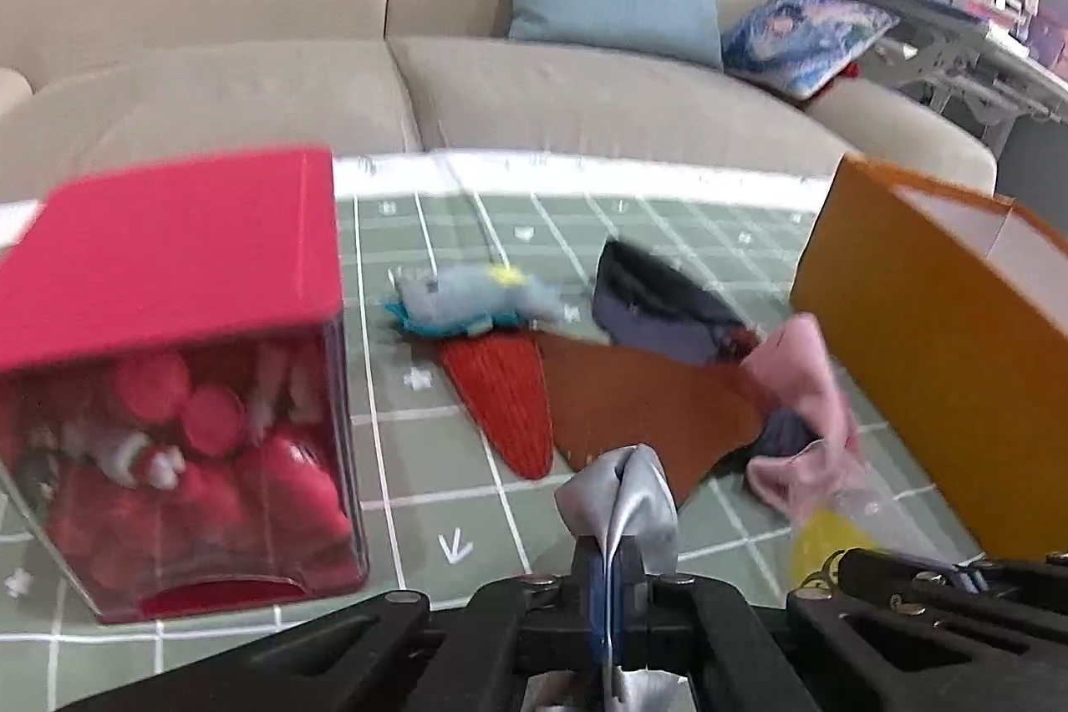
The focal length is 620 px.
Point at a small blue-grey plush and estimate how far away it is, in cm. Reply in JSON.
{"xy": [470, 297], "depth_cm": 30.0}
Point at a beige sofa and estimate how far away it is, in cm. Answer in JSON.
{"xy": [445, 89], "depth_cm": 68.4}
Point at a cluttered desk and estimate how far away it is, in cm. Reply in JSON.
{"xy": [988, 30], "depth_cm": 89.8}
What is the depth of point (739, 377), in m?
0.296
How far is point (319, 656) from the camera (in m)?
0.074
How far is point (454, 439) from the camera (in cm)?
27.3
